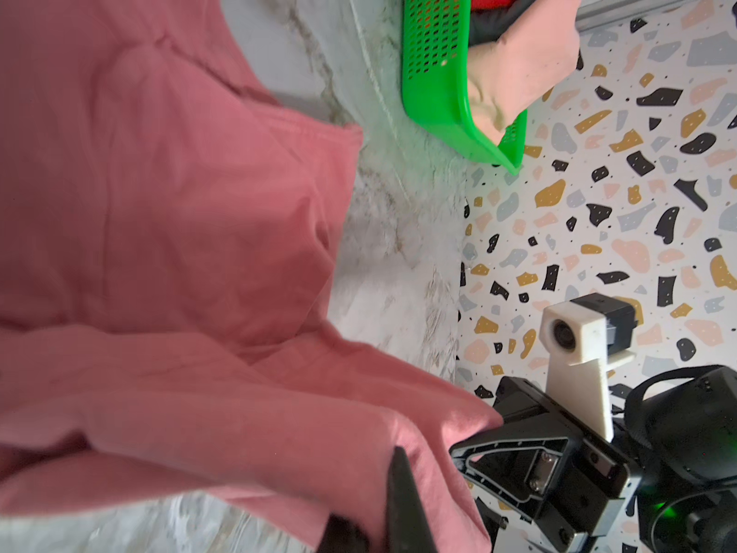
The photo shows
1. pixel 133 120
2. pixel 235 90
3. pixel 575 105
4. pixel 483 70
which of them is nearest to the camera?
pixel 133 120

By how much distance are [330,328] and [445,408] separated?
136 millimetres

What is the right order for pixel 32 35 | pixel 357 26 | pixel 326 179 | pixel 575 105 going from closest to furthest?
pixel 32 35, pixel 326 179, pixel 357 26, pixel 575 105

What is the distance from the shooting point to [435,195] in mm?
522

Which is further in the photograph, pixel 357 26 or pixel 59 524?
pixel 357 26

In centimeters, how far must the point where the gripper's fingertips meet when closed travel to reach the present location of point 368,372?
15.4

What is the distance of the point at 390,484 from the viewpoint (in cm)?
7.4

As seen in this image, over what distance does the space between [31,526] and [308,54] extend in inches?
13.42

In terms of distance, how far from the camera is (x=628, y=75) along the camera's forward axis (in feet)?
1.79

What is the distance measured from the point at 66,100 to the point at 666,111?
772 mm

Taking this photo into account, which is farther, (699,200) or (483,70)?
(699,200)

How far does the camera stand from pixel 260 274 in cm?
24.1

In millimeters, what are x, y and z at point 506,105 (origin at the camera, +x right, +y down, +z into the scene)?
(203, -232, 452)

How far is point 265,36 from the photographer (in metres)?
0.24

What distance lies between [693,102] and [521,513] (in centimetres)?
67.5

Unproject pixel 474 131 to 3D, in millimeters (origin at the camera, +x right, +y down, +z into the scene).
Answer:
(128, -162, 373)

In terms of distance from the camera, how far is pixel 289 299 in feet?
0.85

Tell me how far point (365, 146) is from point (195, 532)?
1.175 ft

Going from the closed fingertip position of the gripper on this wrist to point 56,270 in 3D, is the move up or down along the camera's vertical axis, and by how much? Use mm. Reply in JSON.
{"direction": "up", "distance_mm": 57}

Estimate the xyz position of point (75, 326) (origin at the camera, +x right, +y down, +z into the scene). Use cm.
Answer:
(-14.2, 2.3, 15.6)

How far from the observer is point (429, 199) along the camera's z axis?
1.660 feet

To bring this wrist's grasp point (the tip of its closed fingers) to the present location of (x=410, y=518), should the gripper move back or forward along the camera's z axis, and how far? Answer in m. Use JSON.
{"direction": "back", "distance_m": 0.029}

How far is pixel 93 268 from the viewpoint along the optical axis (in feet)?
0.55

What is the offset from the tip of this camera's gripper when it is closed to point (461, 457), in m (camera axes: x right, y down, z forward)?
(0.057, 0.054, 0.100)

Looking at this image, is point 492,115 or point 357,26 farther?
point 492,115

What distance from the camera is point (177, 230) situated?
0.648ft

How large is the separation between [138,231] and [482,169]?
2.192ft
